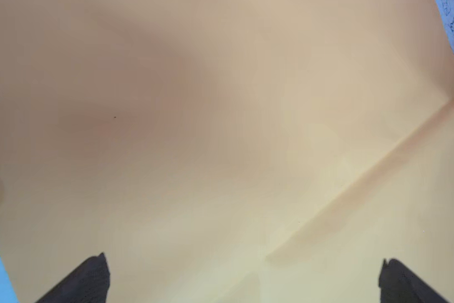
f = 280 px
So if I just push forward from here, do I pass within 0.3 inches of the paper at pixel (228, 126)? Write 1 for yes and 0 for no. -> 0
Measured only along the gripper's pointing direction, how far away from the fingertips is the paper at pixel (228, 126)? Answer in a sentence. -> The gripper's remaining advance to be level with the paper at pixel (228, 126) is 5.1 inches.
